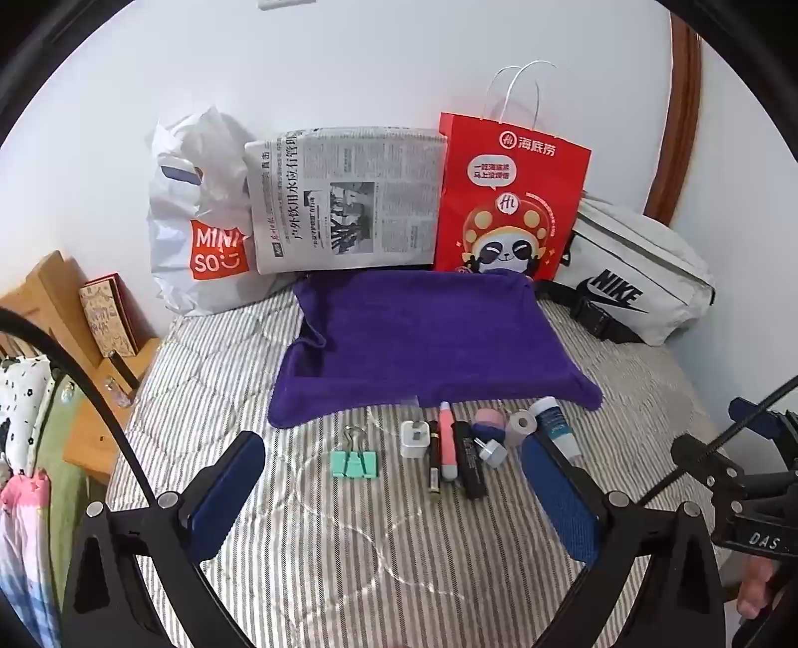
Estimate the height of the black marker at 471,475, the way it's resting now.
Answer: 18 mm
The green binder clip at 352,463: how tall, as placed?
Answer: 16 mm
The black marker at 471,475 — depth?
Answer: 261 mm
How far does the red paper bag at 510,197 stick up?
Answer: 261 mm
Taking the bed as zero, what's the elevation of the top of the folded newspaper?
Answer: 237 mm
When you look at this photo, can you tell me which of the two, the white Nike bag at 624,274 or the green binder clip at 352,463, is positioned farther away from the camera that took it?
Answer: the white Nike bag
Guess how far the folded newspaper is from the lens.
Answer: 373 mm
